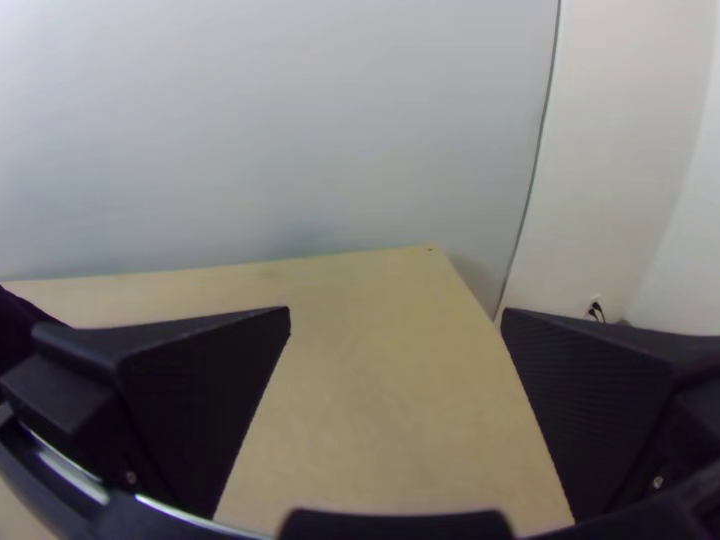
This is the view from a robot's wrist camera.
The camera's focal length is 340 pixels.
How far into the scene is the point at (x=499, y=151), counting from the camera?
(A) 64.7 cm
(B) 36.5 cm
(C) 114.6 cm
(A)

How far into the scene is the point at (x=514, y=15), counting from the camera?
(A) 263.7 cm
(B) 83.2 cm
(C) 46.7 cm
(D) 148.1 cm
(C)

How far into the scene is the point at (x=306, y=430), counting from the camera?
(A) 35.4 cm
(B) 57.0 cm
(A)

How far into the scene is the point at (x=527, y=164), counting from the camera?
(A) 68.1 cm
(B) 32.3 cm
(A)

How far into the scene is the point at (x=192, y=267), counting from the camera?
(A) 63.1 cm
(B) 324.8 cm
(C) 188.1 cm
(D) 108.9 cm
(A)

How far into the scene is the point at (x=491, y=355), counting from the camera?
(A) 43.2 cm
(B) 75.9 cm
(A)

